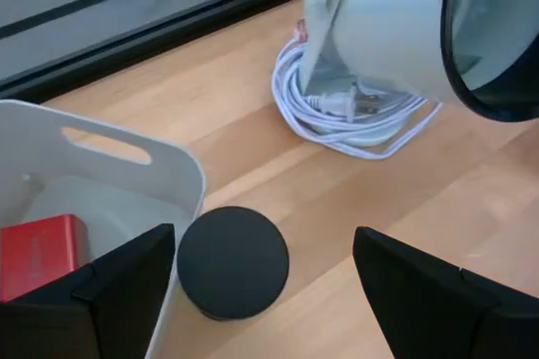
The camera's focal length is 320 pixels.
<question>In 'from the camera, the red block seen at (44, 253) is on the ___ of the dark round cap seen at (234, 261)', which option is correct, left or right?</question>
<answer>left</answer>
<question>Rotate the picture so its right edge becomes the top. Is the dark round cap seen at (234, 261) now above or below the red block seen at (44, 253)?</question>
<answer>above</answer>
